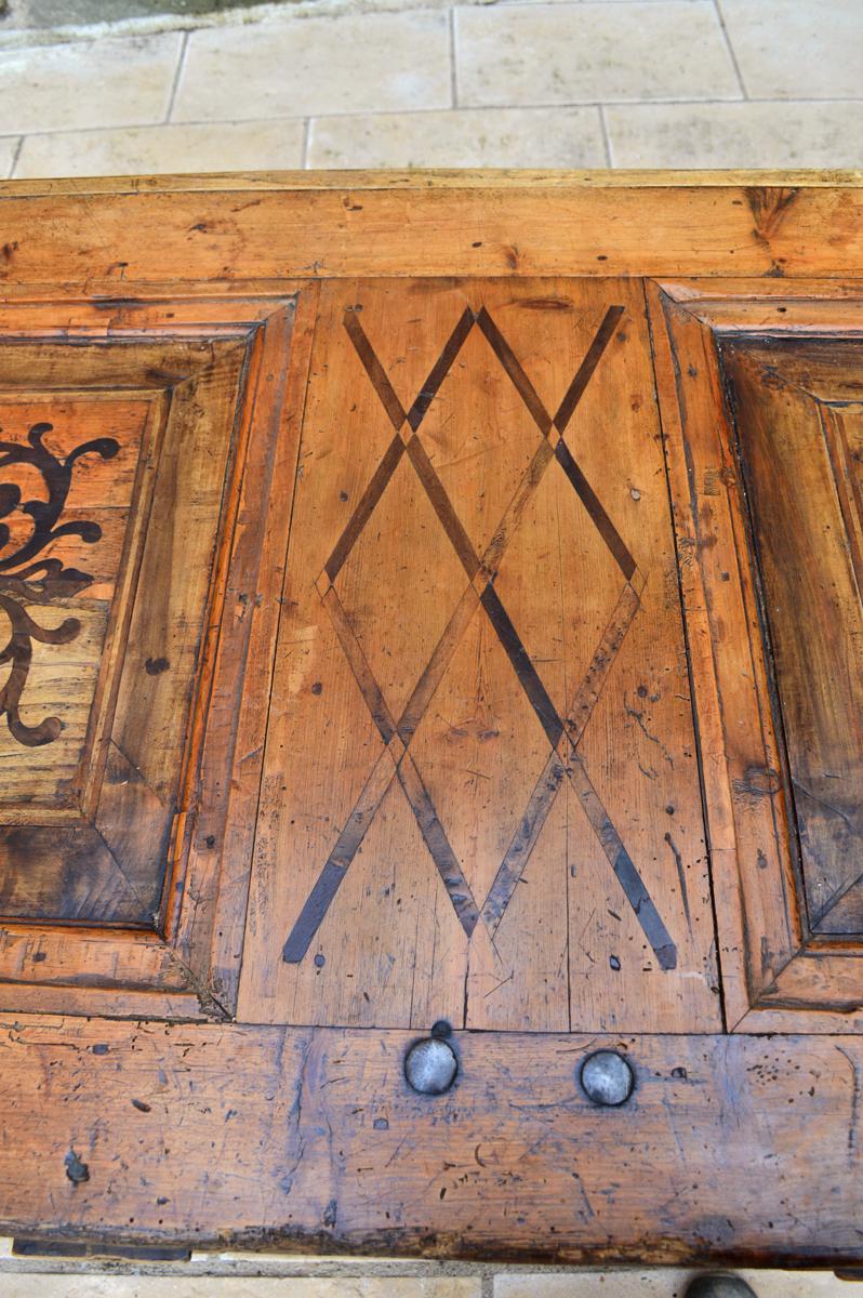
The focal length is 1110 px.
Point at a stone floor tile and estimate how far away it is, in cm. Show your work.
Pixel: (461, 138)
Edge pixels: (310, 142), (601, 136)
Size in pixels = sqrt((601 - 310)^2 + (142 - 136)^2) = 291 px
Real size ≈ 39.0 cm
Distance = focal length * real size / size in pixels = 1110 * 39.0 / 291 = 148.8 cm
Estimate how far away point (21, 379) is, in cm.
113.1
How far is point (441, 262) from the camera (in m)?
1.14
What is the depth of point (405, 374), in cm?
110.0
